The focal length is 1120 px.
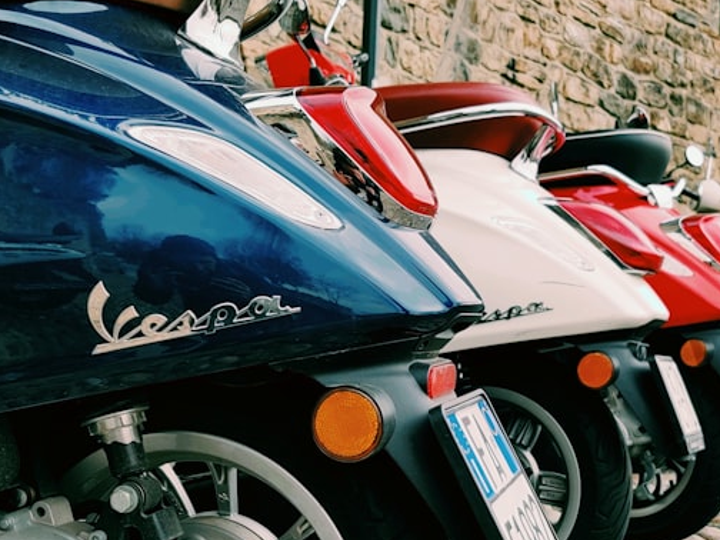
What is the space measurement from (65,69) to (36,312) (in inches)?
11.5

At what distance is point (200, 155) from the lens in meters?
1.25

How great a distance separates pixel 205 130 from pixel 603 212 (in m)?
1.90

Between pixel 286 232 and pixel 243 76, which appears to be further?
pixel 243 76

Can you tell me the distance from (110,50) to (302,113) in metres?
0.26

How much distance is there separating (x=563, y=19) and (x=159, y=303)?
376 inches

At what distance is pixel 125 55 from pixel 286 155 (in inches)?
9.3

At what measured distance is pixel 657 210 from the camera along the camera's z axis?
3.42 meters

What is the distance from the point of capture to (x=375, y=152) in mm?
1456

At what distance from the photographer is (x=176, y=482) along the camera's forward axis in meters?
1.48

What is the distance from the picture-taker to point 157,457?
4.53ft

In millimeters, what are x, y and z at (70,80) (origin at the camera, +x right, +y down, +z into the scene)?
(-327, -213, 1293)

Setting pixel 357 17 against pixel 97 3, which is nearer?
pixel 97 3

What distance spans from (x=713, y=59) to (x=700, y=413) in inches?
425

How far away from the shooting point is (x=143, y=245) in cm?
121

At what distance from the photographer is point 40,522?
129cm

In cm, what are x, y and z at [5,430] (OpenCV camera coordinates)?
(-41, 18, 128)

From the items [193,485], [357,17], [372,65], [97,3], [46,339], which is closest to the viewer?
[46,339]

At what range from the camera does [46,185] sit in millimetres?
1223

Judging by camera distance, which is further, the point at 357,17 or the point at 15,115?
the point at 357,17

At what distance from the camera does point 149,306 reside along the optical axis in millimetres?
1198

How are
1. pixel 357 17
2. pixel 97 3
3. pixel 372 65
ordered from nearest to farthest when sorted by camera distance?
1. pixel 97 3
2. pixel 372 65
3. pixel 357 17

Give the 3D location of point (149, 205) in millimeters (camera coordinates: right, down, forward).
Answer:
(-226, -69, 1216)
